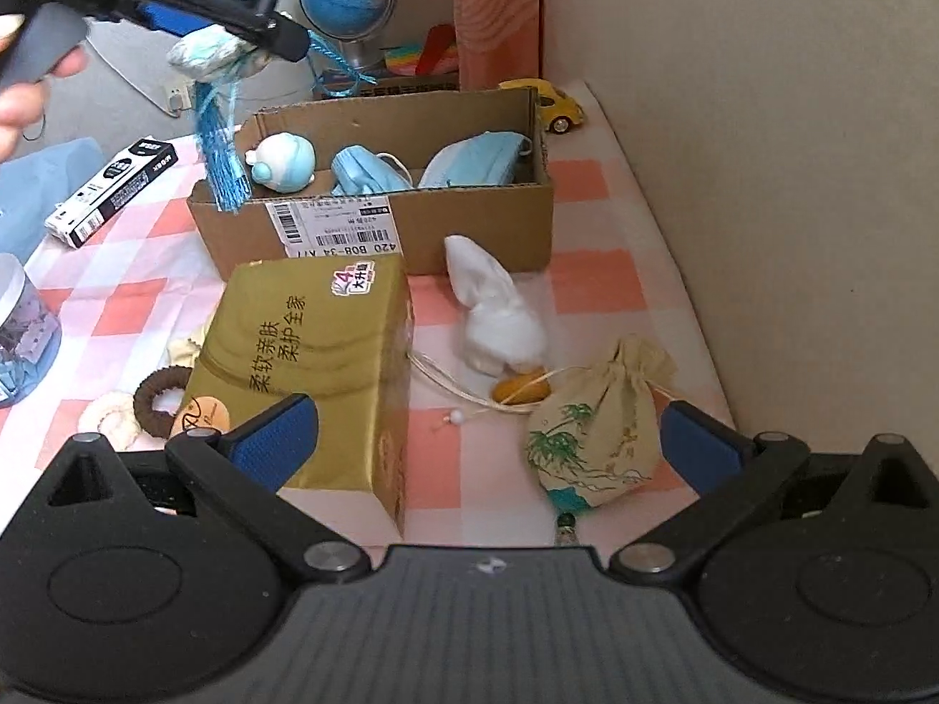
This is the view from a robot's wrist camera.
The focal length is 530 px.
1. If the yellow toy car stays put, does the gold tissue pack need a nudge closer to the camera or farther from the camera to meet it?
Farther.
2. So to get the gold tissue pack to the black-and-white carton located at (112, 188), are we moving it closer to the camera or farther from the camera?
Farther.
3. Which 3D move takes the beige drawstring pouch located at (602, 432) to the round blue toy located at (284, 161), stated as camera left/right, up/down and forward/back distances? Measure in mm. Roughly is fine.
Left: 203mm, up: 156mm and forward: 143mm.
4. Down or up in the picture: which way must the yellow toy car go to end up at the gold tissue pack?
Down.
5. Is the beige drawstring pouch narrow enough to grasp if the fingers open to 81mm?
Yes.
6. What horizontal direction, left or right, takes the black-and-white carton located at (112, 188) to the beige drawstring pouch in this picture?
Right.
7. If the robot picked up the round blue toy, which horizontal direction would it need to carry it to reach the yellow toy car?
Right.
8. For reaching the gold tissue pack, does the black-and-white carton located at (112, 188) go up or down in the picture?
Down.
